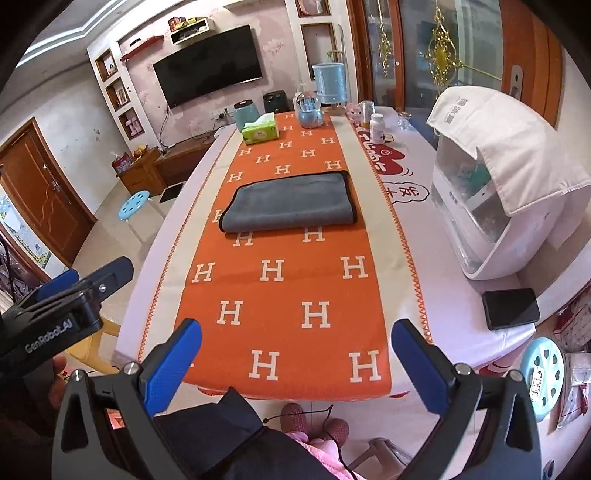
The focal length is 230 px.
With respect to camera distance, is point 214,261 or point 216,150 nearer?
point 214,261

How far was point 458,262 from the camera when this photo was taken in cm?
35.5

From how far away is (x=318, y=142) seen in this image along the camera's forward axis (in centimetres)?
70.8

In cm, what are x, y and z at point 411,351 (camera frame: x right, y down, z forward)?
(5.4, 4.6, 8.9)

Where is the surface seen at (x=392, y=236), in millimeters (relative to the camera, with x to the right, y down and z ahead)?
(189, -34, 417)

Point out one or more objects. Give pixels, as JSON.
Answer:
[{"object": "black phone", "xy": [512, 308]}, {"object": "cloth", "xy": [526, 163]}]

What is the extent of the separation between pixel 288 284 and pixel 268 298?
1.70 inches

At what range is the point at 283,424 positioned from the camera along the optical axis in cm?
77.0

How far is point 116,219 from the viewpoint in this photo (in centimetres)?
219.6

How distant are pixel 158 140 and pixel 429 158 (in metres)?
2.823

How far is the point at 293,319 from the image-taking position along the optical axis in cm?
35.0

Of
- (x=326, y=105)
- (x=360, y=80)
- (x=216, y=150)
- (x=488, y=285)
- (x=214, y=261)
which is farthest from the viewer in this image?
(x=360, y=80)

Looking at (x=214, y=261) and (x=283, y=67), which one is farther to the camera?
(x=283, y=67)

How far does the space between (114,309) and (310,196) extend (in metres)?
1.843

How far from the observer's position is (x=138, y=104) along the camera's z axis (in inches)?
65.99

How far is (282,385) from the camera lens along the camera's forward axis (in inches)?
11.32

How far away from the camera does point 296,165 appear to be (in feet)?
2.063

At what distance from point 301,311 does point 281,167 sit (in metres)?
0.456
